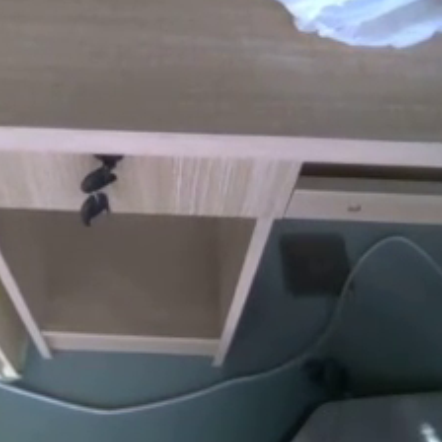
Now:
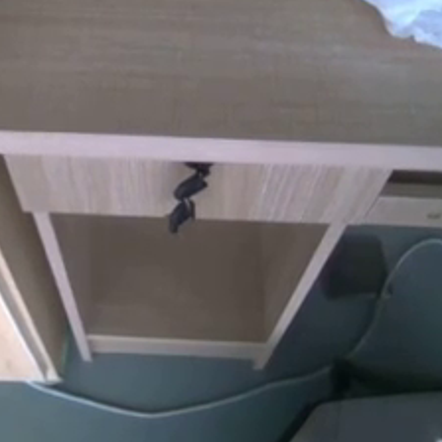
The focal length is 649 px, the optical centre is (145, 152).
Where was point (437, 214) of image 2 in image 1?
[356, 207]
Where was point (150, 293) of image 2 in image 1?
[108, 289]
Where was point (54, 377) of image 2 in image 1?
[11, 374]
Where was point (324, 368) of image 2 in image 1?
[285, 364]
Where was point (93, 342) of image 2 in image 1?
[50, 339]
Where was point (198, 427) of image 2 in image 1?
[155, 423]
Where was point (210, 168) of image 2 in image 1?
[118, 161]
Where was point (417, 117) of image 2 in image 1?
[319, 109]
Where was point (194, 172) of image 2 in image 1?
[101, 165]
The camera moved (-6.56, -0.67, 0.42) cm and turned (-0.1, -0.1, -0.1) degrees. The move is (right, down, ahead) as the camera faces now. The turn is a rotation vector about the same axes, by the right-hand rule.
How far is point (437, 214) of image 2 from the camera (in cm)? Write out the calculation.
In image 1: (356, 207)
Lens distortion: small
With the camera's turn undone = (356, 207) rotated by (0.1, 0.1, 0.1) degrees = (357, 206)
Parallax in x = 357 - 437 = -80 px
Pixels from centre = 357 - 145 = 212 px
Depth = (focal length * move right - pixels from centre * move ahead) / parallax = (649 * (-6.56) - 212 * 0.42) / (-80) = (-4257.44 - 89.04) / (-80) = -4346.48 / (-80) = 54.3 cm
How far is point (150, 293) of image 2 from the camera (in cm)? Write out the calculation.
In image 1: (108, 289)
Lens distortion: small
With the camera's turn undone = (108, 289) rotated by (0.1, 0.1, 0.1) degrees = (109, 288)
Parallax in x = 109 - 150 = -41 px
Pixels from centre = 109 - 145 = -36 px
Depth = (focal length * move right - pixels from centre * move ahead) / parallax = (649 * (-6.56) - (-36) * 0.42) / (-41) = (-4257.44 - (-15.12)) / (-41) = -4242.32 / (-41) = 103.5 cm
